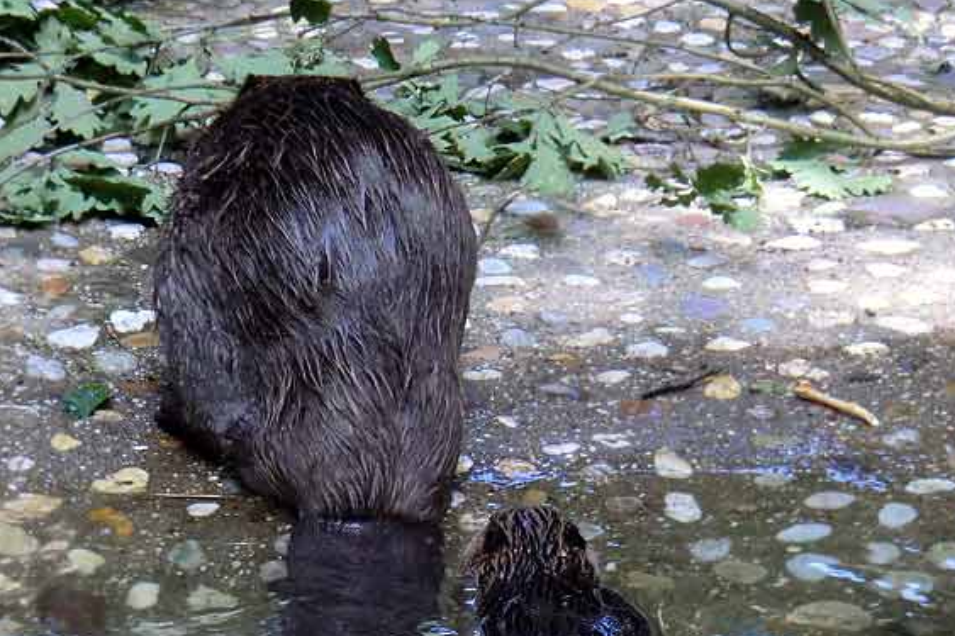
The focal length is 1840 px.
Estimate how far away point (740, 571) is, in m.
4.039
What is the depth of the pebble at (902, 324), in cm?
516.0
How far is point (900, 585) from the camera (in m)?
3.953
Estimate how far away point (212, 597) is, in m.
4.004
